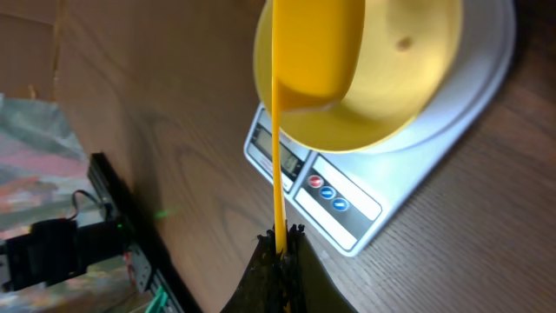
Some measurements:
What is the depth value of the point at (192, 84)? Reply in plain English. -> I'd say 37.3cm.
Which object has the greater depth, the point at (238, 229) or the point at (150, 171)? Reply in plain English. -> The farther one is the point at (150, 171).
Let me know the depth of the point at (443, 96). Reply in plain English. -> Somewhere near 16.1cm.
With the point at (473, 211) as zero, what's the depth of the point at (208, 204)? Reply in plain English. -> About 18.0cm.
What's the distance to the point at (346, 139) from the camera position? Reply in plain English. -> Depth: 17.1cm.
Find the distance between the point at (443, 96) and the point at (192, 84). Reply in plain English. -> Roughly 30.2cm.
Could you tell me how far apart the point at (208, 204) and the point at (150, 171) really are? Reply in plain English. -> Close to 15.2cm.
